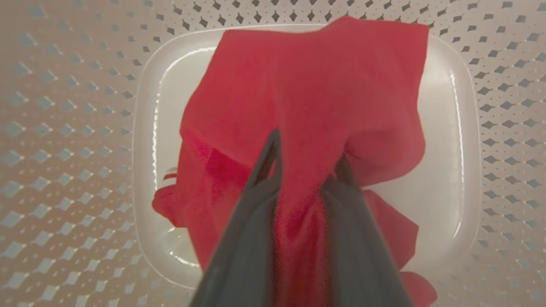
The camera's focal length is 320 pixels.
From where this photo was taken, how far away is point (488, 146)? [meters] 0.219 meters.
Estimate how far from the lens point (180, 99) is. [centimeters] 25.2 centimeters.
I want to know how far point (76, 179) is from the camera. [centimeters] 19.9 centimeters.
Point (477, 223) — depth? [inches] 9.0 inches.
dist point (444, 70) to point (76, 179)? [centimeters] 26.0 centimeters.
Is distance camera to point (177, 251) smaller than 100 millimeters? No.
